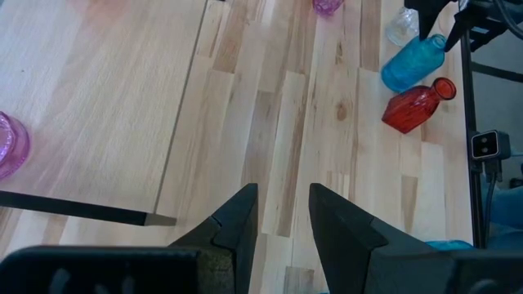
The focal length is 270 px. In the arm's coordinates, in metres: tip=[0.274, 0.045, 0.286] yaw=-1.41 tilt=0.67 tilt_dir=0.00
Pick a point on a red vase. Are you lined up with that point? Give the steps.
Red vase: pixel (413, 105)
Where the gripper would land, going straight down: (245, 222)
Gap right in the image ~ 0.261 m
Gap up in the image ~ 0.180 m
Image right, in the arm's axes = (cos(yaw), sin(yaw)) = (cos(-1.41), sin(-1.41)) = (0.160, -0.987)
Image up, in the arm's axes = (-sin(yaw), cos(yaw)) = (0.987, 0.160)
Move = gap right * image right + gap up * image up = 0.261 * (0.160, -0.987) + 0.180 * (0.987, 0.160) = (0.219, -0.229) m
Target = tip + move = (0.274, 0.045) + (0.219, -0.229) = (0.493, -0.184) m
Length of the move = sqrt(0.219**2 + (-0.229)**2) = 0.317 m
Lined up (within 0.02 m)? 0.317 >= 0.02, so no
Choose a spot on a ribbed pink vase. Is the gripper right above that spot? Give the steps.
Ribbed pink vase: pixel (15, 143)
Where the gripper would land, going straight down: (245, 222)
Gap right in the image ~ -0.209 m
Gap up in the image ~ 0.057 m
Image right, in the arm's axes = (cos(yaw), sin(yaw)) = (cos(-1.41), sin(-1.41)) = (0.160, -0.987)
Image up, in the arm's axes = (-sin(yaw), cos(yaw)) = (0.987, 0.160)
Move = gap right * image right + gap up * image up = -0.209 * (0.160, -0.987) + 0.057 * (0.987, 0.160) = (0.023, 0.215) m
Target = tip + move = (0.274, 0.045) + (0.023, 0.215) = (0.297, 0.260) m
Length of the move = sqrt(0.023**2 + 0.215**2) = 0.216 m
Lined up (within 0.02 m)? 0.216 >= 0.02, so no
